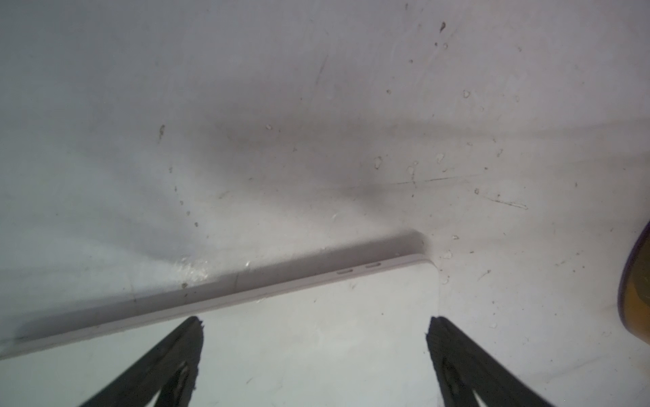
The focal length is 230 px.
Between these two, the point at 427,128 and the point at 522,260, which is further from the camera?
the point at 522,260

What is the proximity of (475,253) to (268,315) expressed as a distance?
122mm

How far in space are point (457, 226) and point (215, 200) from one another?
12.8cm

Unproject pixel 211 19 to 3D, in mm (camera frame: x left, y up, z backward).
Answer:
(41, 65, -87)

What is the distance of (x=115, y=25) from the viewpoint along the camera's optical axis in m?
0.083

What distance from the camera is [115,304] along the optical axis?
4.24 inches

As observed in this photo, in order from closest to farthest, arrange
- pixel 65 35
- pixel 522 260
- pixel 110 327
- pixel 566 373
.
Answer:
pixel 65 35
pixel 110 327
pixel 522 260
pixel 566 373

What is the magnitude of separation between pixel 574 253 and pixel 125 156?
25.7 cm

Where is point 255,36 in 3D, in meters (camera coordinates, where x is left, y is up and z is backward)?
(0.026, 0.061, -0.090)

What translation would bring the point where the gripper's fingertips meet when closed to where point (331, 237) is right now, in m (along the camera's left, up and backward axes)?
(-0.006, 0.033, -0.022)

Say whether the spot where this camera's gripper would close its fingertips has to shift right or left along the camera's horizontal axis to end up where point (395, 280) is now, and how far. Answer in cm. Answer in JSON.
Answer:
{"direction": "right", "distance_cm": 4.0}

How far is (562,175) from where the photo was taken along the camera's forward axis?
0.429ft

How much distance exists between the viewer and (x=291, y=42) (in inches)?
3.65

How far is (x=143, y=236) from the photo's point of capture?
0.102 m

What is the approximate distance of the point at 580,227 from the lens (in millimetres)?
143

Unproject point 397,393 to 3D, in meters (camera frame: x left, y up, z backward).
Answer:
(-0.049, -0.113, -0.143)

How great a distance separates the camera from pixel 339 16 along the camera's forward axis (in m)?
0.093

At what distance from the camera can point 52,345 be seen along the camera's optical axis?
100mm

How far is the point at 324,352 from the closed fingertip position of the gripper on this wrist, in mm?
44

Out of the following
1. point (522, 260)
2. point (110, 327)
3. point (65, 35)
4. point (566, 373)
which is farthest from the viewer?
point (566, 373)

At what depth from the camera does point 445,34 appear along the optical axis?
0.102 meters

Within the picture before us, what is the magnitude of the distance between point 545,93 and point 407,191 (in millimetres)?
84

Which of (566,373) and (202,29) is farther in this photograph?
(566,373)

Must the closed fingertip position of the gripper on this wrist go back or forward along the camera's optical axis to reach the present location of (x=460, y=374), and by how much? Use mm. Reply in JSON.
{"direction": "back", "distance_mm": 18}

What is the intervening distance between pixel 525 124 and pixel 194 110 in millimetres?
161

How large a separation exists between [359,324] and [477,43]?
0.471 ft
